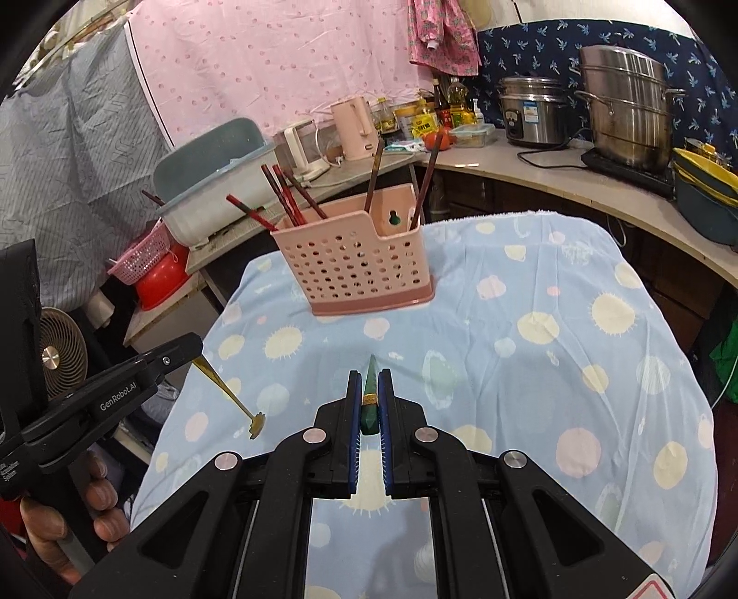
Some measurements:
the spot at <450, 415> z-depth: 255 millimeters
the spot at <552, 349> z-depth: 259 millimeters
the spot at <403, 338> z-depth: 346 millimeters
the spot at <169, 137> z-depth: 683 millimeters
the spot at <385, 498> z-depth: 211 millimeters
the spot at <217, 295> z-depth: 765 millimeters
